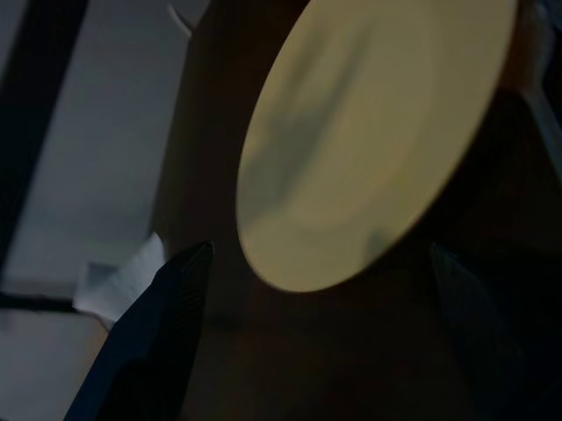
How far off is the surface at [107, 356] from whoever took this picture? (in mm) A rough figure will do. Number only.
66
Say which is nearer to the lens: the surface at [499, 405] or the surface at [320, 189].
surface at [499, 405]
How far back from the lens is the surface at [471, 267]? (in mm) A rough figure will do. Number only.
87
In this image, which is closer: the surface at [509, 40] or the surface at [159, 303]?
surface at [159, 303]
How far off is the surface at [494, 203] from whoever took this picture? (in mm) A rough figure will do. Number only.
119
